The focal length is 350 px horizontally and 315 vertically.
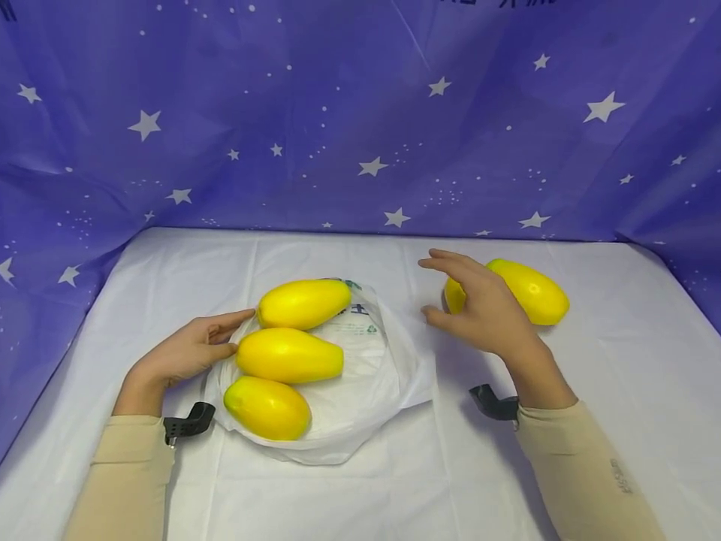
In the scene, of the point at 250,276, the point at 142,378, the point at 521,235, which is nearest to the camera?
the point at 142,378

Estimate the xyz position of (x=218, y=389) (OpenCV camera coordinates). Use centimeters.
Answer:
(-18.3, 17.0, 43.8)

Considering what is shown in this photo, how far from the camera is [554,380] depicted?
0.369 m

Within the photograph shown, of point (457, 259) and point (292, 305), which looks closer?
point (457, 259)

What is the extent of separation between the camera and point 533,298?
53.1 centimetres

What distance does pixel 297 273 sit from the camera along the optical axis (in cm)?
61.6

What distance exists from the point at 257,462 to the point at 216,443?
2.27 inches

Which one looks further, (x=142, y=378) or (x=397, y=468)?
(x=397, y=468)

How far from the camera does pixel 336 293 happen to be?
533 millimetres

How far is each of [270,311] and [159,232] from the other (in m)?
0.339

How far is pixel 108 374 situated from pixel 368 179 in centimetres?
49.2

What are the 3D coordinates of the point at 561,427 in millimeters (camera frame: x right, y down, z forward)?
(188, 165, 349)

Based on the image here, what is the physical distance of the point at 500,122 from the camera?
519 millimetres

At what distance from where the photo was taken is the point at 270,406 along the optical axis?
400mm

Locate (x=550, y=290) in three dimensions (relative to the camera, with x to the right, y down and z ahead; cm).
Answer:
(27.7, 3.2, 54.3)

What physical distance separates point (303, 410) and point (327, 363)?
7.0 centimetres

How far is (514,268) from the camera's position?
0.581 metres

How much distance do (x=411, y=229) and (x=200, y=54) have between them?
437mm

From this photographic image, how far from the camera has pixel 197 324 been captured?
1.406 ft

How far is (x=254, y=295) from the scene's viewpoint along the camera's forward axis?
579mm

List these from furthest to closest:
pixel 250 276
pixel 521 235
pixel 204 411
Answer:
pixel 521 235, pixel 250 276, pixel 204 411

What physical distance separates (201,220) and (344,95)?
0.367m
